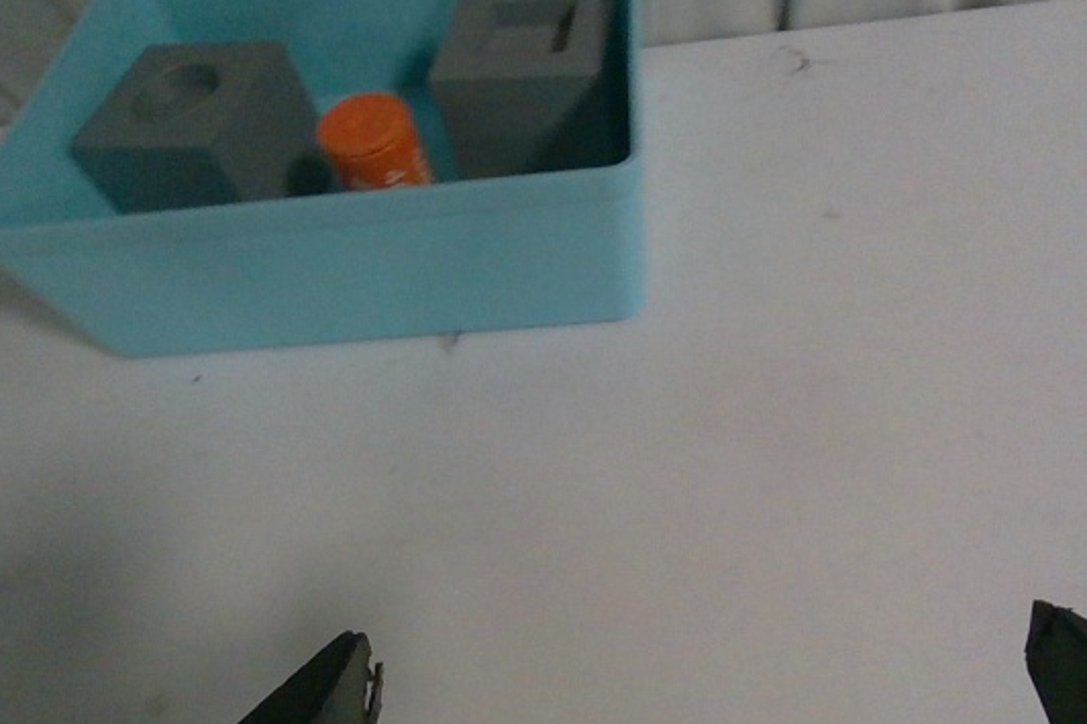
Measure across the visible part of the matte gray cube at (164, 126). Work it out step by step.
Actual span ≈ 12.1 cm
Opposite edges: (77, 136), (314, 111)
Span in pixels = √((314 - 77)² + (136 - 111)²) = 238 px
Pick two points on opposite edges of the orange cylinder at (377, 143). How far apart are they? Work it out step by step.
Actual span ≈ 4.2 cm
Opposite edges: (332, 160), (414, 130)
Span in pixels = √((414 - 332)² + (160 - 130)²) = 87 px
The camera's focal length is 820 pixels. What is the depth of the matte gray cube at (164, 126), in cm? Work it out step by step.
Distance from the camera = focal length × actual span / span in pixels = 820 × 12.1 / 238 = 41.7 cm
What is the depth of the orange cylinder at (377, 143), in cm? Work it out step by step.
Distance from the camera = focal length × actual span / span in pixels = 820 × 4.2 / 87 = 39.6 cm
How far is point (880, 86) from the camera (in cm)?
49.6
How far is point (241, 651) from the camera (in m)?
0.348
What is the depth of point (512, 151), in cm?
42.7
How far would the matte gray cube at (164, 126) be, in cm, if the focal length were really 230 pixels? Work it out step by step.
Distance from the camera = focal length × actual span / span in pixels = 230 × 12.1 / 238 = 11.7 cm
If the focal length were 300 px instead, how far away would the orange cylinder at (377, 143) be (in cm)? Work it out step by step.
Distance from the camera = focal length × actual span / span in pixels = 300 × 4.2 / 87 = 14.5 cm
